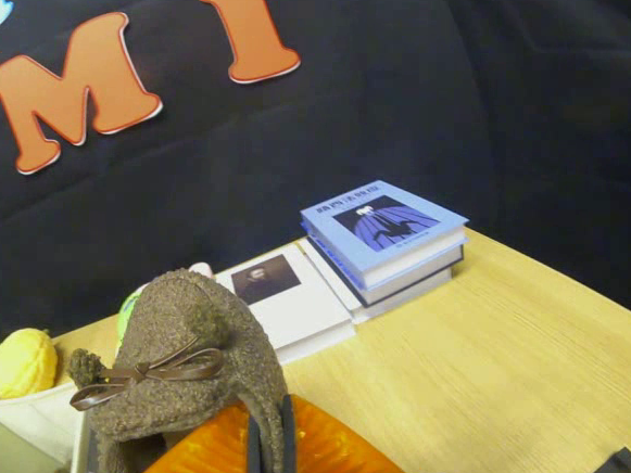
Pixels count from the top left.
Q1. Range to the white book located at column 290, row 295? Tell me briefly.
A1. It's about 514 mm away.

Q2. Give a pixel on the wooden table, and its distance along the optical axis in mm.
A2. column 524, row 387, 285 mm

Q3. Guess how far point column 287, row 408 is from the lens. Tell me briefly.
A3. Estimated at 120 mm.

Q4. Range to the brown ribbon bow? Tell me briefly.
A4. About 120 mm from the camera.

Q5. Quick one: point column 230, row 9 or point column 207, row 413, which is farther out from the camera? Tell me briefly.
A5. The farther one is point column 230, row 9.

